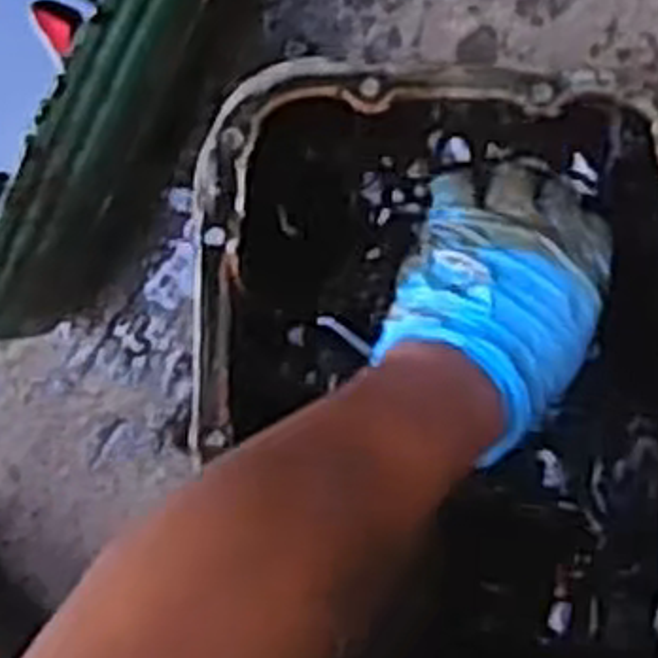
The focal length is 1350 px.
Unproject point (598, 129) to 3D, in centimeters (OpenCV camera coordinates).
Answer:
(12.5, -9.4, 64.5)

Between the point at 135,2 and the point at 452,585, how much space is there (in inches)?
11.58

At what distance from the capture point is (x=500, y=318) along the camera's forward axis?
569 millimetres

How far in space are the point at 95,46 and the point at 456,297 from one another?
0.186 metres

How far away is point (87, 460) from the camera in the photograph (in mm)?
702

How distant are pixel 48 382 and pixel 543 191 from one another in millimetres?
273

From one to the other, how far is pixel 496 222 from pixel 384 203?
0.075m

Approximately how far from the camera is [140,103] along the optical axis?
23.88 inches

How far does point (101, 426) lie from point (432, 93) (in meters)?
0.263

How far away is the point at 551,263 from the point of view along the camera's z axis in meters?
0.586

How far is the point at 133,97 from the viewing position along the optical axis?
1.948 feet

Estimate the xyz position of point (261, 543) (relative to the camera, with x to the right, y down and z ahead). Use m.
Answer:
(-0.018, 0.058, 0.368)

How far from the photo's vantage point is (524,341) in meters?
0.569

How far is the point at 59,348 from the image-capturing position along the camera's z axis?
699 millimetres

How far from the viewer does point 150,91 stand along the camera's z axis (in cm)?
61.3

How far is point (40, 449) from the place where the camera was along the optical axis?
27.71 inches

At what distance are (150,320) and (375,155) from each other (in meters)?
0.146

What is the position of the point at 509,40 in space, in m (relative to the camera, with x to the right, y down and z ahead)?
(0.088, -0.142, 0.674)
